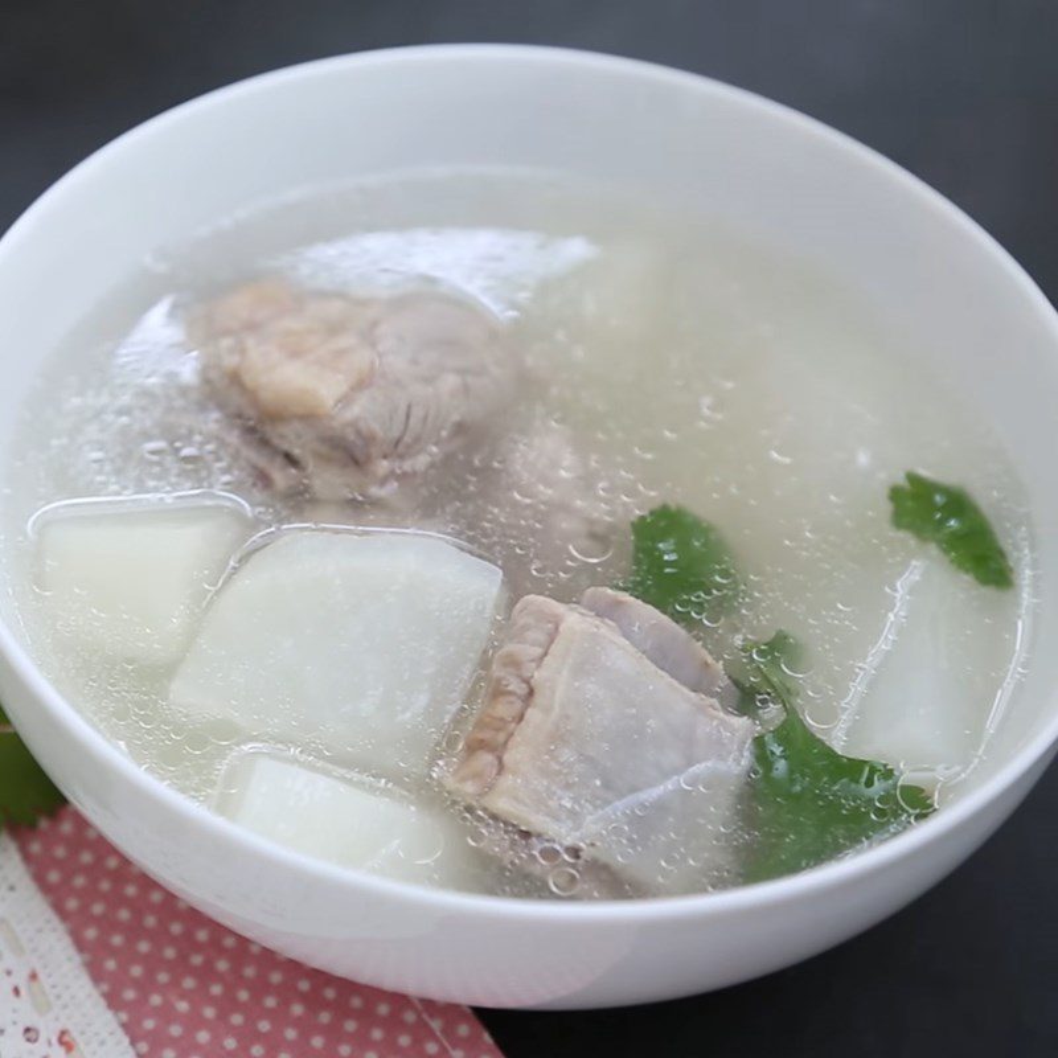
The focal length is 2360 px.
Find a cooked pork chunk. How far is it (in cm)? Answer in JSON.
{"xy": [351, 381], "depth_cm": 36.4}
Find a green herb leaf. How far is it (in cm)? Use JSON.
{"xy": [811, 780], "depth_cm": 32.7}
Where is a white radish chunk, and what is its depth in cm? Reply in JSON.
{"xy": [345, 646], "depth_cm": 33.6}
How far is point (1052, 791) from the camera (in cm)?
36.7
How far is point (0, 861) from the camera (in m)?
0.350
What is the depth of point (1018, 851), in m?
0.357
